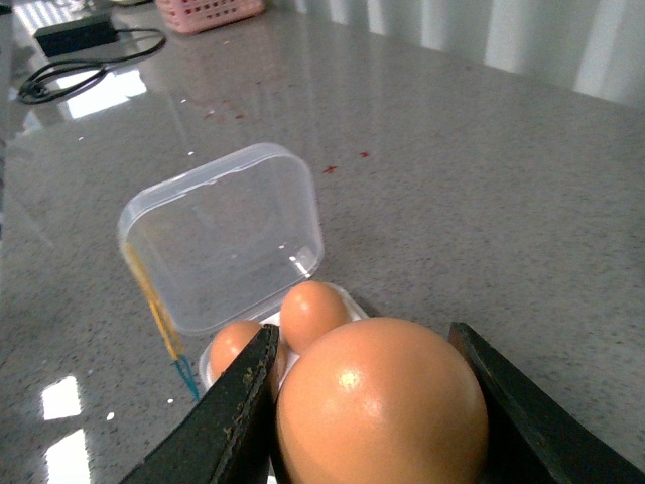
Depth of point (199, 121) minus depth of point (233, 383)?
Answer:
510mm.
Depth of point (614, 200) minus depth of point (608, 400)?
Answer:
122mm.
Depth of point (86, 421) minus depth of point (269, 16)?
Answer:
-785mm.
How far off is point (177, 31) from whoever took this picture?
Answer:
968mm.
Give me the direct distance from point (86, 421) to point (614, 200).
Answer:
444mm.
